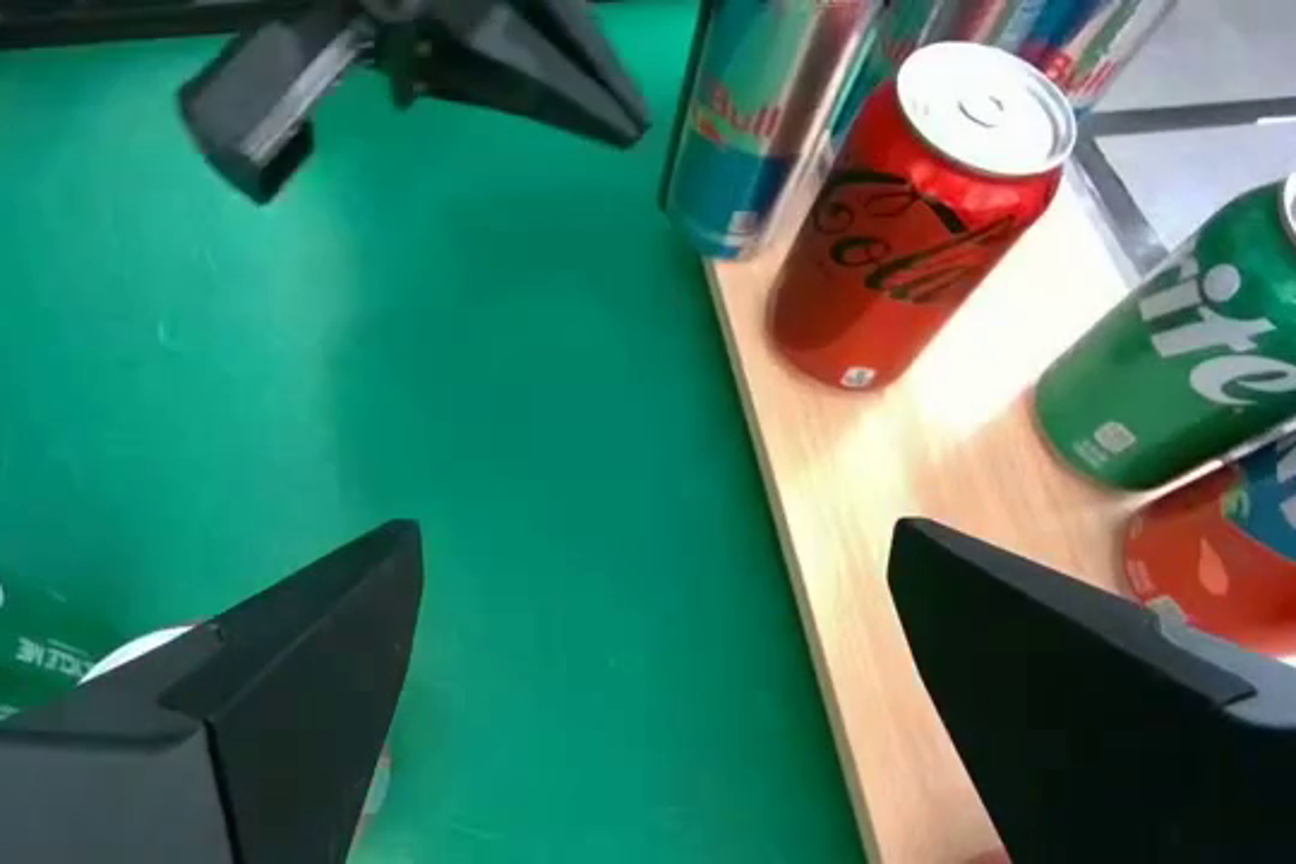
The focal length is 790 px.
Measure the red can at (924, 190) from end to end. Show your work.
Actual span ≈ 12.6 cm
Edge pixels: (783, 352), (1033, 67)
Span in pixels = √((1033 − 783)² + (352 − 67)²) = 379 px
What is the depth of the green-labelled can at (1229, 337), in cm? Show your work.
Actual span ≈ 6.5 cm
Edge pixels: (1181, 247), (1277, 424)
Span in pixels = √((1277 − 1181)² + (424 − 247)²) = 201 px
Distance = focal length × actual span ÷ span in pixels = 790 × 6.5 ÷ 201 = 25.5 cm
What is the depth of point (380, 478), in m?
0.336
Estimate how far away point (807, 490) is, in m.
0.305
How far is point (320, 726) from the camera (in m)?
0.075
